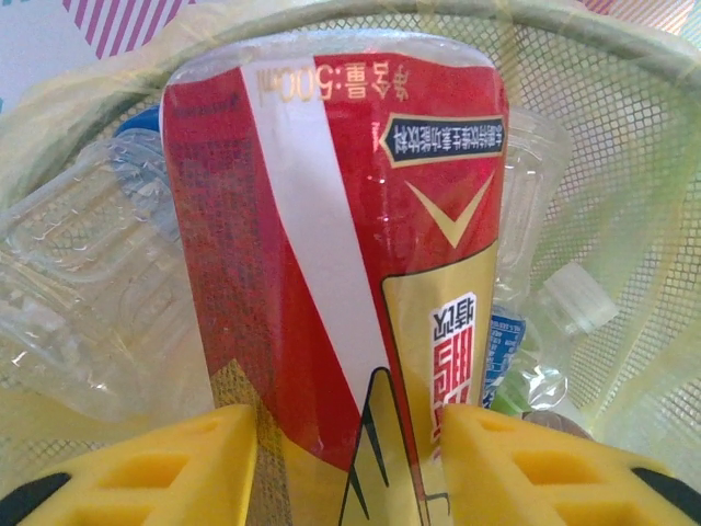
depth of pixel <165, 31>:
18.8 cm
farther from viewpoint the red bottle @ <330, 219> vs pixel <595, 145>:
pixel <595, 145>
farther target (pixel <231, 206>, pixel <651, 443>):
pixel <651, 443>
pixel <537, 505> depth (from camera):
5.4 cm
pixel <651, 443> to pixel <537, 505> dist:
16.6 cm
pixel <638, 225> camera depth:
17.9 cm
